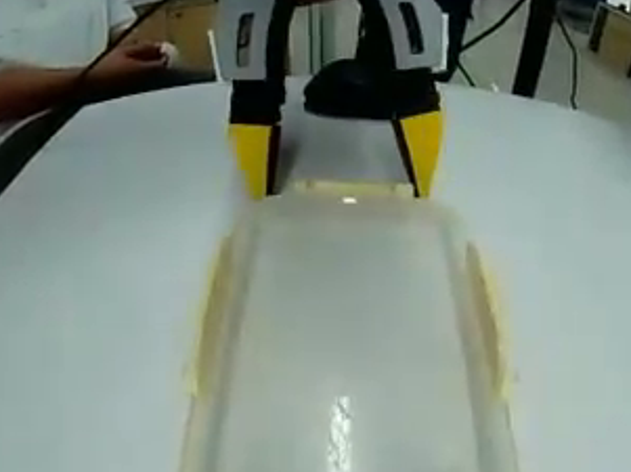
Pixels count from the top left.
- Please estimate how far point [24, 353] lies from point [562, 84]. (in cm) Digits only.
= 332
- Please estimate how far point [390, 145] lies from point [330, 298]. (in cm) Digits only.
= 15
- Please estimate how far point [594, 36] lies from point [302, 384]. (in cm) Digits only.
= 512
